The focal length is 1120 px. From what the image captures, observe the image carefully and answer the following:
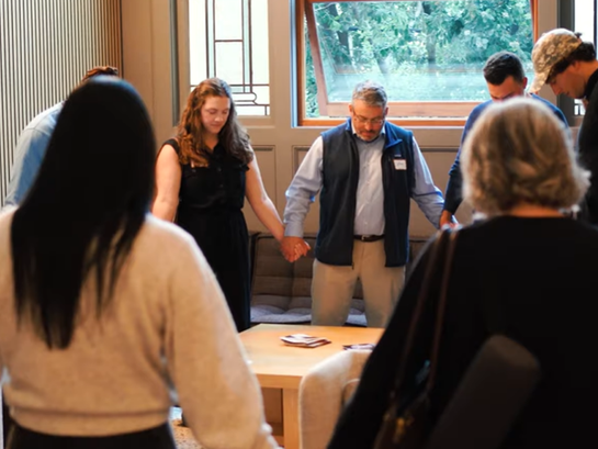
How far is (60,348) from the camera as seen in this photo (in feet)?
6.08

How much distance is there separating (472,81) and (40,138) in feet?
12.6

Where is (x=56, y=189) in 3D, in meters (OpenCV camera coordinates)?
(-0.40, -0.06, 1.86)

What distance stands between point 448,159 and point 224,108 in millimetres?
2700

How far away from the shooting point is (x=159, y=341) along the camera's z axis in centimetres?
187

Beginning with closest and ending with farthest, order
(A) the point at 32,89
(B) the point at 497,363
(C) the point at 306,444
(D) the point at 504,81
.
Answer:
1. (B) the point at 497,363
2. (C) the point at 306,444
3. (D) the point at 504,81
4. (A) the point at 32,89

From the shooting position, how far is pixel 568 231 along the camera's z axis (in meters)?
1.86

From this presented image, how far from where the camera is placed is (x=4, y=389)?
197 centimetres

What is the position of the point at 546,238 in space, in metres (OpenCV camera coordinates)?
(0.41, 0.02, 1.85)

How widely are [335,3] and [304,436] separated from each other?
5093 mm

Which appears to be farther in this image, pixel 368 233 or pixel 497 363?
pixel 368 233

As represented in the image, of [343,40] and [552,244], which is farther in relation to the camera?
[343,40]

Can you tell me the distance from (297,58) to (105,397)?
5.91 m

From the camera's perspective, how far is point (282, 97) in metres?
7.48

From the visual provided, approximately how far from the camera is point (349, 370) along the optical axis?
10.1 ft

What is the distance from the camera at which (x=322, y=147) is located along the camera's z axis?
219 inches

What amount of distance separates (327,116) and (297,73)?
361 mm

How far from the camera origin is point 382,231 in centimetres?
548

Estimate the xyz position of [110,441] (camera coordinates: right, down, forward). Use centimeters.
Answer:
(-31, 36, 185)

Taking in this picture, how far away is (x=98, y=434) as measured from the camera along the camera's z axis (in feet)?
6.09

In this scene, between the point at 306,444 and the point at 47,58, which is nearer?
the point at 306,444

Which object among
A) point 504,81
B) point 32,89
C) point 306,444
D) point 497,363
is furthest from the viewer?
point 32,89

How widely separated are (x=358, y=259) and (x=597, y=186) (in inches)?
69.6
